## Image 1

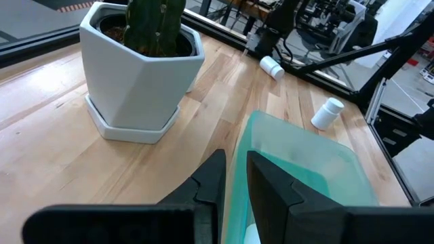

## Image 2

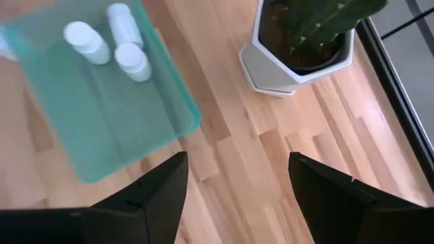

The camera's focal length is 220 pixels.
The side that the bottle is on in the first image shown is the right.
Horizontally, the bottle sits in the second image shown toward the left.
